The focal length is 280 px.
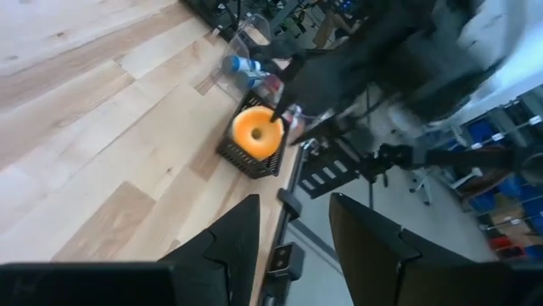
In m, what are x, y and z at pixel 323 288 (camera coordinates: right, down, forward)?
(0.315, 0.829, 1.713)

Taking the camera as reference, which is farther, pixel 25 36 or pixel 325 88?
pixel 25 36

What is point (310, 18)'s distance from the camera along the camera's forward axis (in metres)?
3.259

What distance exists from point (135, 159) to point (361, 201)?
98.47 inches

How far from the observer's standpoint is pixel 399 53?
25.4 centimetres

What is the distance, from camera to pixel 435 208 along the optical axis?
4.003 meters

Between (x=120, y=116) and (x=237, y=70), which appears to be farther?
(x=237, y=70)

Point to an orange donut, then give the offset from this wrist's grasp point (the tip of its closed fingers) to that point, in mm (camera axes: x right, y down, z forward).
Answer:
[257,135], offset (-36, -52, 337)

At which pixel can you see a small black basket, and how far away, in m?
[247, 161], 0.450 m

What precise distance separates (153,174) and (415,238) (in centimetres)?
35.3

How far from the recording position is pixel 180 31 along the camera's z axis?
0.556m

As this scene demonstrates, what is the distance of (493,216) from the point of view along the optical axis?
4.758 m

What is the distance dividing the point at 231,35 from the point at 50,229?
53.7cm

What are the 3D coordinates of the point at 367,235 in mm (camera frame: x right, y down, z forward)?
(25, 21, 73)

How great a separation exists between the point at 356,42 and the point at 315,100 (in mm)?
77

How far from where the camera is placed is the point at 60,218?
0.889ft

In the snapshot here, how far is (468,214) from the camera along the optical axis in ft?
16.717

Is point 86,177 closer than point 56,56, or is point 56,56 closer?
point 86,177

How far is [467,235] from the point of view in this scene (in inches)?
175.87
